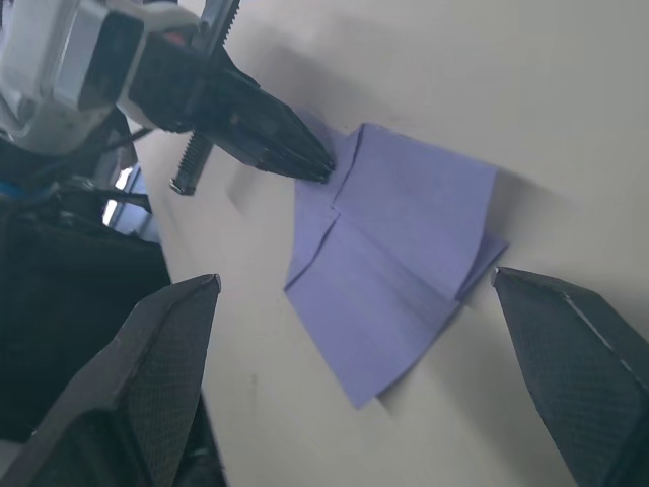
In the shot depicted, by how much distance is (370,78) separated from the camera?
19.6 cm

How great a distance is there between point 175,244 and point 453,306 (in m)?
0.25

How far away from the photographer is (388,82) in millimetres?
187

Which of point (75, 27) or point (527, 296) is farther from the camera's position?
point (75, 27)

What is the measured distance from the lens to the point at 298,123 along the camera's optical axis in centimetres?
18.5

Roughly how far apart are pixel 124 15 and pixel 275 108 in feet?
0.22

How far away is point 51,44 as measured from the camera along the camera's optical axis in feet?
0.56

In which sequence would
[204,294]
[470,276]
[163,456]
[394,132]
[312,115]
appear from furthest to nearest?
[312,115] → [394,132] → [470,276] → [204,294] → [163,456]

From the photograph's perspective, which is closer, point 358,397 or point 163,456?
point 163,456

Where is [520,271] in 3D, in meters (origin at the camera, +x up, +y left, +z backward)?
(-0.007, -0.047, -0.096)

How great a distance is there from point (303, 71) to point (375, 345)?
0.551 ft

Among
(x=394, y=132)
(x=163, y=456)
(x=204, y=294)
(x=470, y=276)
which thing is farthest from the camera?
(x=394, y=132)

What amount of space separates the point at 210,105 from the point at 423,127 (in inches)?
3.95

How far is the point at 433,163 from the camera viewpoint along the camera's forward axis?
0.15 m

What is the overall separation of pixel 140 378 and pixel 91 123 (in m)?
0.26

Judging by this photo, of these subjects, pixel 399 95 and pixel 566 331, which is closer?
pixel 566 331

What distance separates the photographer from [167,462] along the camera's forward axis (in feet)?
0.22

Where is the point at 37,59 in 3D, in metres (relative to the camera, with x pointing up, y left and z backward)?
(0.080, 0.127, -0.173)

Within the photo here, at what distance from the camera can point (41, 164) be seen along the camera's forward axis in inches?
10.94

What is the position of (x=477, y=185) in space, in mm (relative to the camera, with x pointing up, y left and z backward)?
(19, -51, -132)

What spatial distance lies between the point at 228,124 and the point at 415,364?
0.445 feet

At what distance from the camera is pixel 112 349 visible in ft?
0.21

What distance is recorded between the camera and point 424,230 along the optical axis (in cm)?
14.4
